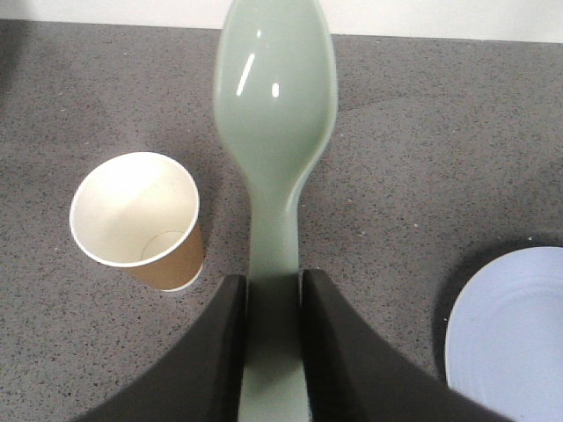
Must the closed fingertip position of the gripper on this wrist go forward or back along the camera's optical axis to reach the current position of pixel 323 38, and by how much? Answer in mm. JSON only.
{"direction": "forward", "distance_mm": 37}

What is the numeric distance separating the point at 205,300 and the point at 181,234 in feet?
0.23

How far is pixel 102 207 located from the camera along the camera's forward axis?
32.7 centimetres

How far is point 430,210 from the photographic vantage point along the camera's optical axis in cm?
44.2

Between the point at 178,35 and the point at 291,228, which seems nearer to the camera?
the point at 291,228

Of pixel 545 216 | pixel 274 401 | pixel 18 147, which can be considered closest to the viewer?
pixel 274 401

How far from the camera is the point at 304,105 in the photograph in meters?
0.15

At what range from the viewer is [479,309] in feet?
1.25

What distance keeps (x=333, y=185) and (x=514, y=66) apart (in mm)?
285

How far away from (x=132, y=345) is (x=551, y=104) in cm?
52.2

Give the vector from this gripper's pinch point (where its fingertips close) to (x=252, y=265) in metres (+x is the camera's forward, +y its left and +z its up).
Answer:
(0.003, 0.006, 0.009)

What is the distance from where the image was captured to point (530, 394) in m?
0.35

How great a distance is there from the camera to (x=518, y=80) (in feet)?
1.72

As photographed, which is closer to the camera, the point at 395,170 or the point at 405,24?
the point at 395,170

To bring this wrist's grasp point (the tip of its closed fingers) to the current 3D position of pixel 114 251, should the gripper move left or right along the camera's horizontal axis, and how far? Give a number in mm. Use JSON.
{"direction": "left", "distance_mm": 123}

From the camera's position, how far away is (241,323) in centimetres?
8.8

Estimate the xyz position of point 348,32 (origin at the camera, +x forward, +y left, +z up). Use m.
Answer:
(0.552, -0.097, 0.205)

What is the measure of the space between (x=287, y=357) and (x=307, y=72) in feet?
0.33

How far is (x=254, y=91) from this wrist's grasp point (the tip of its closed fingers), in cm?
7.7

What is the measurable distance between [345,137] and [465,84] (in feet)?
0.55

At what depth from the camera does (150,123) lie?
1.607ft

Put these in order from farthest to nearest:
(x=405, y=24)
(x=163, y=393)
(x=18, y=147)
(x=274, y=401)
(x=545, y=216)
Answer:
(x=405, y=24) → (x=18, y=147) → (x=545, y=216) → (x=274, y=401) → (x=163, y=393)

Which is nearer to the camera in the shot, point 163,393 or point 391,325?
point 163,393

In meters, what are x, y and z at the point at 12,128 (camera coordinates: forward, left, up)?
(0.485, 0.289, 0.072)

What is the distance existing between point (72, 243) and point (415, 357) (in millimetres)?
334

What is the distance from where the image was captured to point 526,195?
1.481ft

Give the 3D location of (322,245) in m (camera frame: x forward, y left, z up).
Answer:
(0.423, -0.049, -0.052)
